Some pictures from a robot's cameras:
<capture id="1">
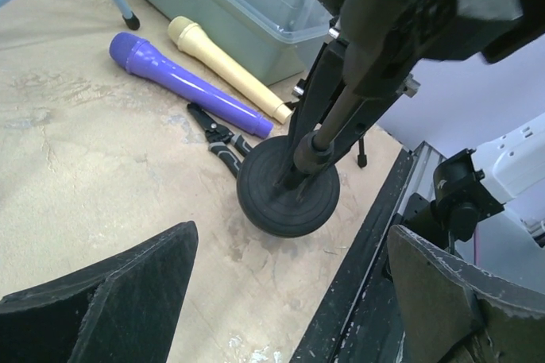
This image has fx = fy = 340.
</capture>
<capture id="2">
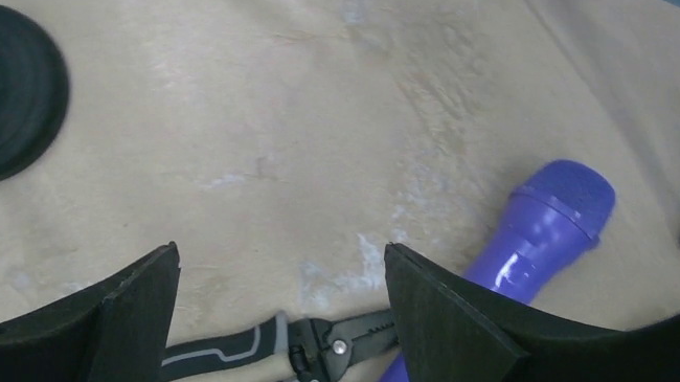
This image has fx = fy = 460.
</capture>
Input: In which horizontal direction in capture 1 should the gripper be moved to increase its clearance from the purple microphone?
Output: right
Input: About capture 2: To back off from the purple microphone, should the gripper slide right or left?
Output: left
